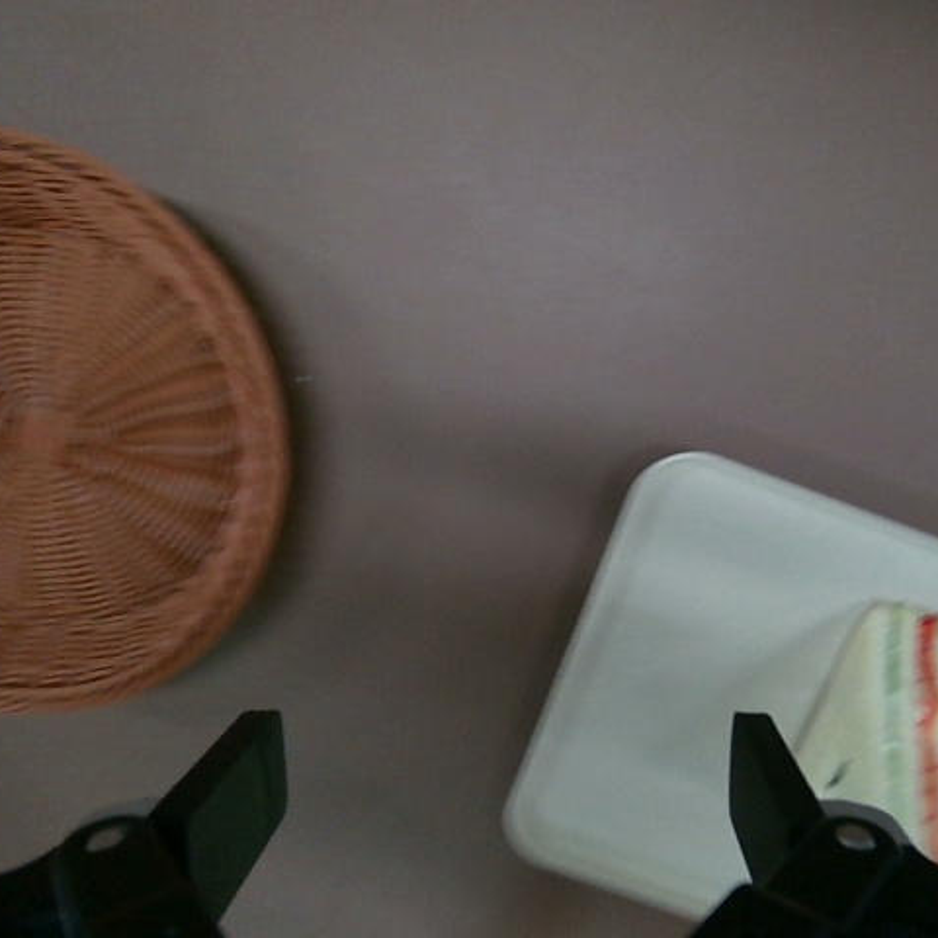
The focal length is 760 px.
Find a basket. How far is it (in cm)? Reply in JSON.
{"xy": [77, 432], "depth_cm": 41.3}
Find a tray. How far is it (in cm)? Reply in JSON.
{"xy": [722, 626], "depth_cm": 43.3}
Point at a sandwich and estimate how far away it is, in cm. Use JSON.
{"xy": [895, 712], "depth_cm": 38.4}
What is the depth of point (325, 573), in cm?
43.7
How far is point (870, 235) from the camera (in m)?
0.394
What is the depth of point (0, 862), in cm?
48.0
